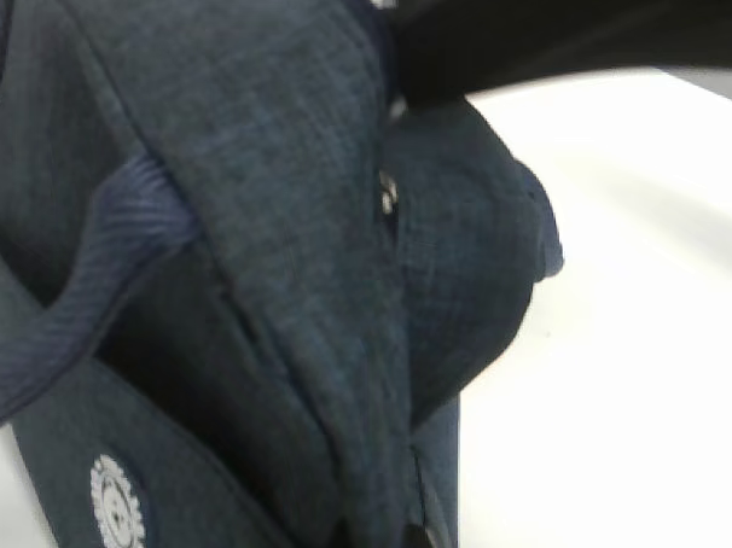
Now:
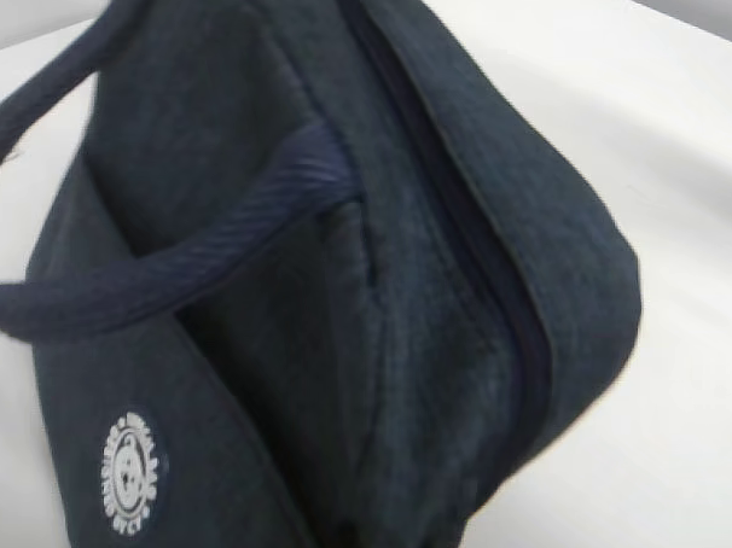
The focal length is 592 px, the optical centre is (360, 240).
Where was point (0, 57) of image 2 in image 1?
out of view
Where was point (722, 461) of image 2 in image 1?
out of view
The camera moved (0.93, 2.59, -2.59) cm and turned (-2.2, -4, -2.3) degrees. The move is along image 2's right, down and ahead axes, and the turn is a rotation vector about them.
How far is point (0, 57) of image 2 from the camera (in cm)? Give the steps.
Match in image 1: out of view, so can't triangulate
Estimated depth ≈ 43.5 cm
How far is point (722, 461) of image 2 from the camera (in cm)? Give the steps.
Match in image 1: out of view, so can't triangulate
Estimated depth ≈ 26.8 cm
